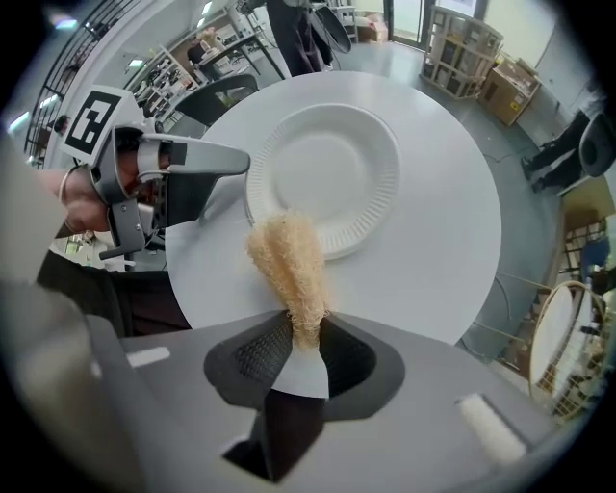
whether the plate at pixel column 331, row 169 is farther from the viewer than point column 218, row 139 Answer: no
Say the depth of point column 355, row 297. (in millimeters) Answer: about 144 millimeters
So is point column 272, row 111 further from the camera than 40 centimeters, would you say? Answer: no
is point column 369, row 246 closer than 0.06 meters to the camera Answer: no
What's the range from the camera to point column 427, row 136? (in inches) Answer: about 5 inches
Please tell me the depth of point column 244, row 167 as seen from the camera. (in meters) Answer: about 0.14 meters
